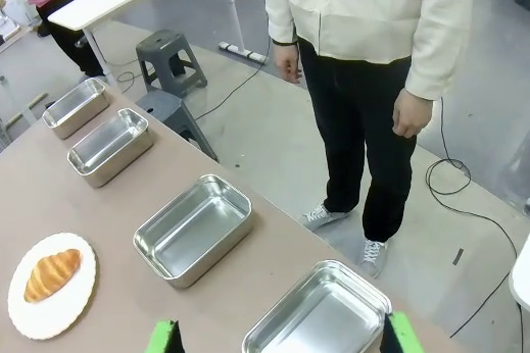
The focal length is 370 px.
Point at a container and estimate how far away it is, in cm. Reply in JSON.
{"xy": [197, 228], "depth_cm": 63.6}
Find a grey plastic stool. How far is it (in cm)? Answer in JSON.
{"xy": [158, 49], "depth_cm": 197.5}
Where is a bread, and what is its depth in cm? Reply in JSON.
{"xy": [54, 270], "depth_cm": 59.7}
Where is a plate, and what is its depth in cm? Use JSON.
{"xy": [43, 319], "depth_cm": 57.6}
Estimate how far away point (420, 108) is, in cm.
72.1
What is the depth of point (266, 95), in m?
2.231
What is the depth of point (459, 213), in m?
1.540
